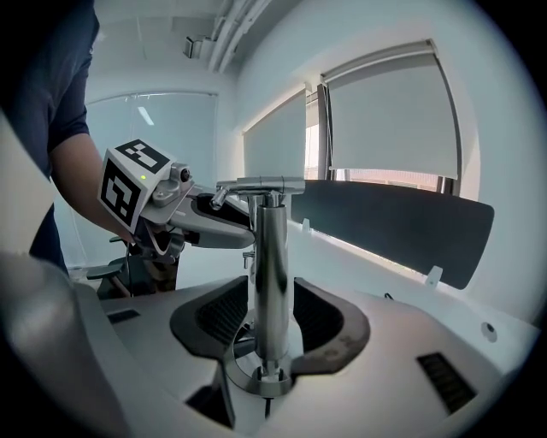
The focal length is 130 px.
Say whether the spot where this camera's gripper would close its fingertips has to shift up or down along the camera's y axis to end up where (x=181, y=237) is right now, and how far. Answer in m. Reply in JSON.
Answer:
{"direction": "up", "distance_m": 0.027}

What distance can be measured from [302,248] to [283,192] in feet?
1.447

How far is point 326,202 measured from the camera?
0.538 meters

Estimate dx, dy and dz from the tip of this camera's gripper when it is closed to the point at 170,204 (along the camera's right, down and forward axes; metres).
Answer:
(-0.106, -0.067, 0.014)

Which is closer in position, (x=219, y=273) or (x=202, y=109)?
(x=219, y=273)

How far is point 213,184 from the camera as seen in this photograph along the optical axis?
69.24 inches

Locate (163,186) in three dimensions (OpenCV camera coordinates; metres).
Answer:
(-0.123, -0.034, 0.118)

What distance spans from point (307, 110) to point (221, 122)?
4.533ft

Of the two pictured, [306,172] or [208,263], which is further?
[306,172]

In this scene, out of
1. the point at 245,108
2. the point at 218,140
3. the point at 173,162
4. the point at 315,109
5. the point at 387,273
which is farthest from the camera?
the point at 218,140

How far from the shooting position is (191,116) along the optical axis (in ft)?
4.417

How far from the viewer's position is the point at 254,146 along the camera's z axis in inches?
58.18

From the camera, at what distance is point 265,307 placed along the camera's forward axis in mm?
95

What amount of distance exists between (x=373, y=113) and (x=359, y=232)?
653mm

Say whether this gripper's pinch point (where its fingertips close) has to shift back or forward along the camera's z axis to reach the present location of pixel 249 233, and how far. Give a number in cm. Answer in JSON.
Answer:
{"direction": "forward", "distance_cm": 5.1}

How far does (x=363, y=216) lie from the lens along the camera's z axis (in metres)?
0.403

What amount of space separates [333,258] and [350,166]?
56.5cm

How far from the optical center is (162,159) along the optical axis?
0.121 meters

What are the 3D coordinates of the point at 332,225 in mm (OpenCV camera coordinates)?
(261, 39, 528)

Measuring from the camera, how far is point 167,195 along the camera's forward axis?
11.5 cm

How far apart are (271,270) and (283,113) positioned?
4.234ft

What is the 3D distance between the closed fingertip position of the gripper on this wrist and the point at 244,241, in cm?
5.9

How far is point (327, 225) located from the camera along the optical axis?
550 mm

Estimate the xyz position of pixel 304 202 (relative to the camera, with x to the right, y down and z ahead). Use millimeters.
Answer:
(166, -74, 658)

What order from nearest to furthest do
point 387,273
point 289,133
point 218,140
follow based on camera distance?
point 387,273 → point 289,133 → point 218,140

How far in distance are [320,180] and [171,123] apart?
6.741ft

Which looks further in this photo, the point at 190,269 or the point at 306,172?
the point at 306,172
